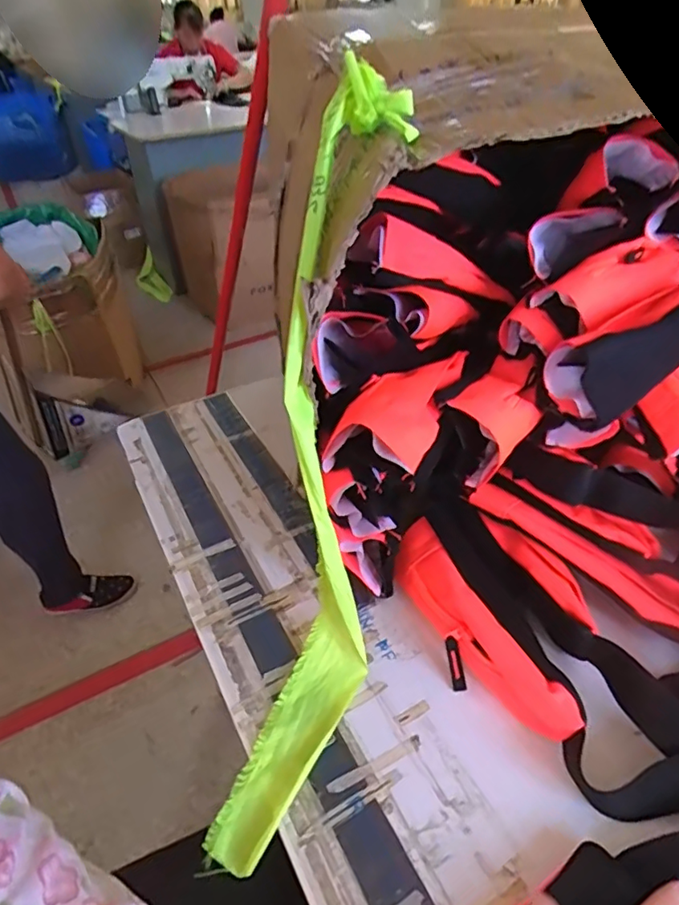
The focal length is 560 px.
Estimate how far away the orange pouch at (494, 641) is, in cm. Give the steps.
Endpoints: (400, 542), (573, 734)
True size ≈ 23.4 cm
Apparent size = √((573 - 400)² + (734 - 542)²) = 258 px
Distance from the camera = focal length × true size / apparent size = 560 × 23.4 / 258 = 50.8 cm
